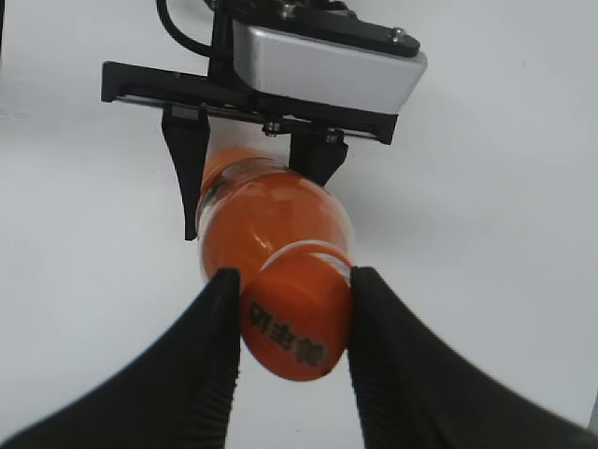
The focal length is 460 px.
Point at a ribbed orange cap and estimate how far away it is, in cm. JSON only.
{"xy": [293, 327], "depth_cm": 10.3}
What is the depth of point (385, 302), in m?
0.096
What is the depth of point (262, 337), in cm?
10.6
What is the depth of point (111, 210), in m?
0.328
